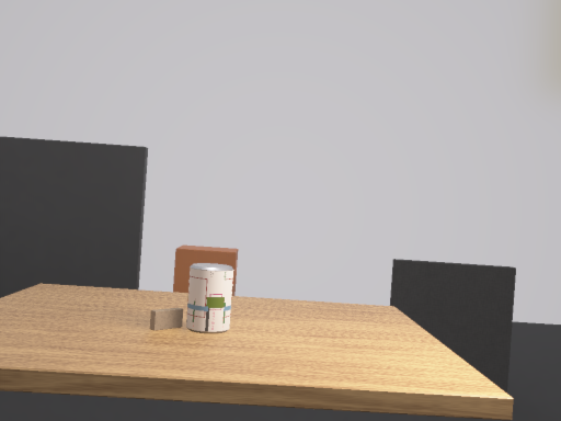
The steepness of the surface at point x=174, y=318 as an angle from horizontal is 90 deg.
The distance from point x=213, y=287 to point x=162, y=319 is 10 cm.
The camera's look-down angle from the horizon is 1 deg.
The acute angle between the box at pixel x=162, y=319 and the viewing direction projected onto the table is 44 deg.
